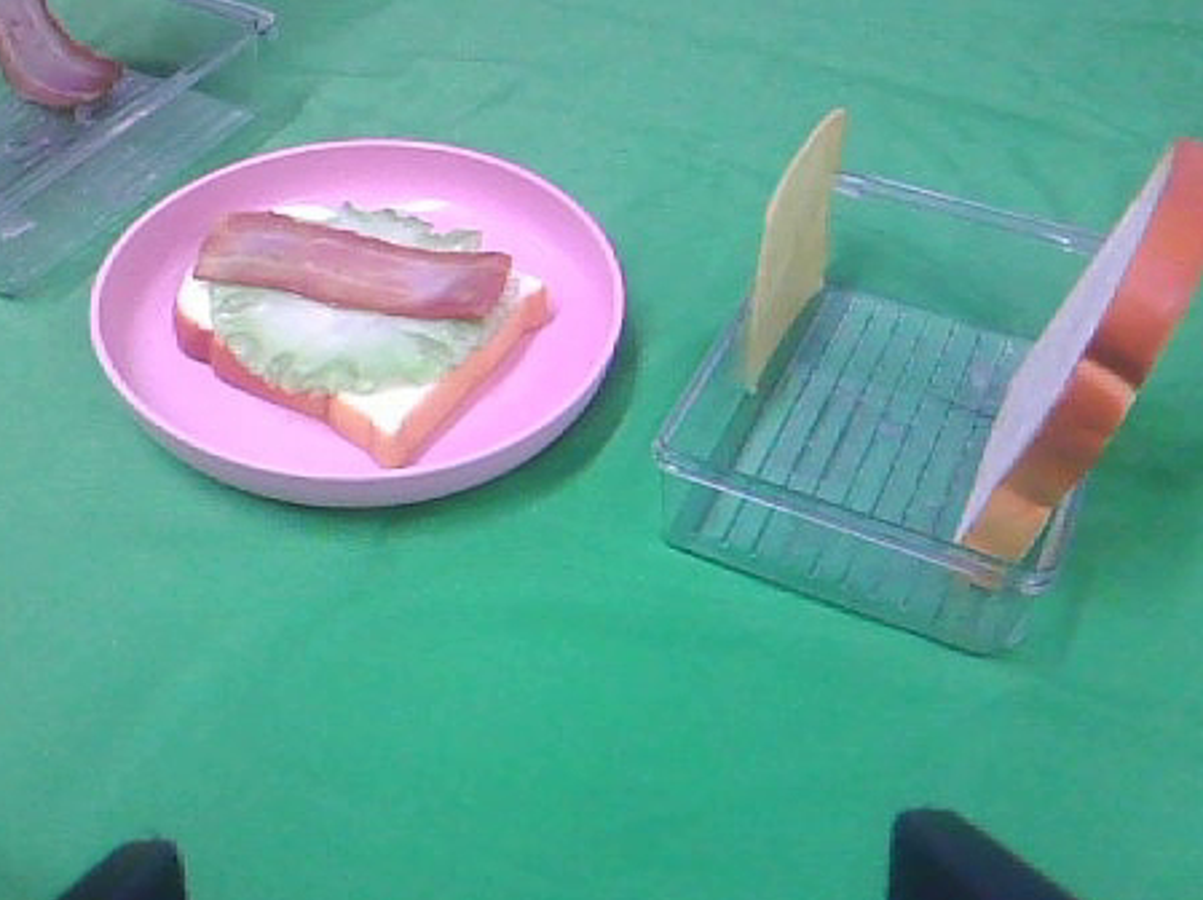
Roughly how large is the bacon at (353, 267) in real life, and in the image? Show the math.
Real size ≈ 12.0 cm
Opposite edges: (205, 241), (500, 293)
Apparent size = √((500 - 205)² + (293 - 241)²) = 300 px
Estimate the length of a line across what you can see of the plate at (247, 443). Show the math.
Real size ≈ 20.1 cm
Opposite edges: (92, 322), (620, 322)
Apparent size = 620 - 92 = 528 px
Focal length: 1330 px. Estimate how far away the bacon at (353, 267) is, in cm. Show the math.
Distance from the camera = focal length · real size / apparent size = 1330 · 12.0 / 300 = 53.2 cm
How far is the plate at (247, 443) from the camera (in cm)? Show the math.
Distance from the camera = focal length · real size / apparent size = 1330 · 20.1 / 528 = 50.6 cm
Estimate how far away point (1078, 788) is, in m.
0.41
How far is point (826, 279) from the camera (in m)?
0.58
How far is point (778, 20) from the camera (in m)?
0.72
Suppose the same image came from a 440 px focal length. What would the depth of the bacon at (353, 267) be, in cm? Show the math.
Distance from the camera = focal length · real size / apparent size = 440 · 12.0 / 300 = 17.6 cm
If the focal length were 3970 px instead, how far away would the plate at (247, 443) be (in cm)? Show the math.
Distance from the camera = focal length · real size / apparent size = 3970 · 20.1 / 528 = 151.1 cm
